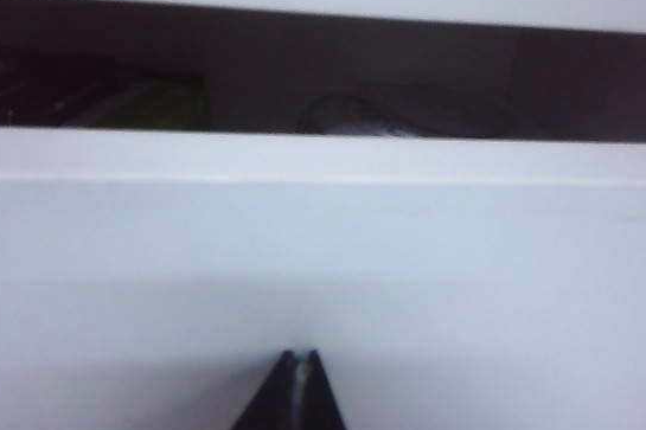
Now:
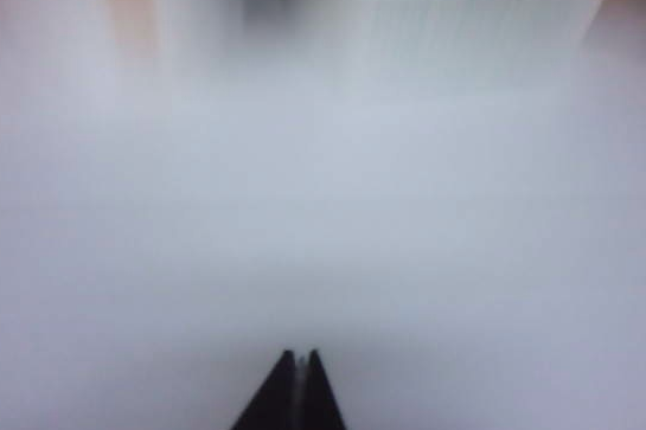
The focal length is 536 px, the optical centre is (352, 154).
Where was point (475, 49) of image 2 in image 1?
out of view
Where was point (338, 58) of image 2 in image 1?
out of view
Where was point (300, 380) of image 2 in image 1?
on the gripper
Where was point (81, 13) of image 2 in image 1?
out of view
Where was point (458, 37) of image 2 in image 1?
out of view
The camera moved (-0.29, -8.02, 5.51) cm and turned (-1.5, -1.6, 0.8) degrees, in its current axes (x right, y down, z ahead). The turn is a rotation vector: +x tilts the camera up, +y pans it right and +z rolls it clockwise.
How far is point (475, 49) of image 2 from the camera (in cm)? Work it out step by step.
Same point in image 1: out of view, so can't triangulate
Depth by eye ≈ 21.1 cm
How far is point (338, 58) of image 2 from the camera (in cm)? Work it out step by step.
Same point in image 1: out of view, so can't triangulate
Depth by eye ≈ 20.1 cm
